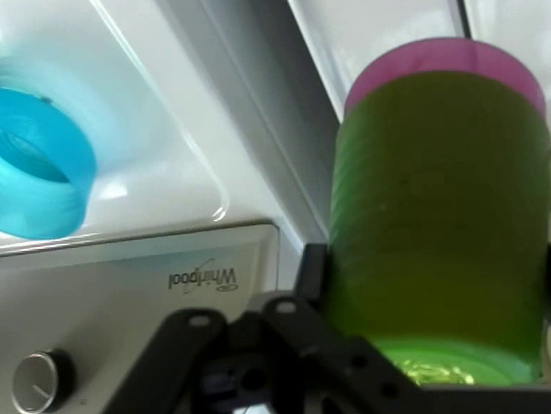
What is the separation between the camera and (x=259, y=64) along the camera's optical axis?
1.271 ft

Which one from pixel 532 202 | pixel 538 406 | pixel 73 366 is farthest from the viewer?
pixel 73 366

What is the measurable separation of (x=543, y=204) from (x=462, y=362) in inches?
2.28

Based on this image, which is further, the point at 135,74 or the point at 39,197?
the point at 39,197

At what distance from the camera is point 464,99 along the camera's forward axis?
0.152m

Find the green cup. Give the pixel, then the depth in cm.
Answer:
(442, 170), 14.3 cm

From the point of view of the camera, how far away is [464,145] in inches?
5.74

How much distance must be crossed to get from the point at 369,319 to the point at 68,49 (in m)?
0.286

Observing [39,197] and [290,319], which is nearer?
[290,319]

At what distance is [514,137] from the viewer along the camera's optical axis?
0.493 feet

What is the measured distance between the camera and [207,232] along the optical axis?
0.433 meters

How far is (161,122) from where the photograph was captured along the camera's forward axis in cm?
36.9

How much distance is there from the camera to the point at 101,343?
1.467 feet

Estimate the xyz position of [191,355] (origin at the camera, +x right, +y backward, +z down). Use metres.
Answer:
(-0.016, -0.103, 0.029)

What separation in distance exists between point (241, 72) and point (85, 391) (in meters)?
0.286

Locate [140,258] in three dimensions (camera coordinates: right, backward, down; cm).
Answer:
(-11.3, -45.6, 4.3)

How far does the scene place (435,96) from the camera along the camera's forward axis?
0.505 ft

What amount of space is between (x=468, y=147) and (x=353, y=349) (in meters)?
0.078
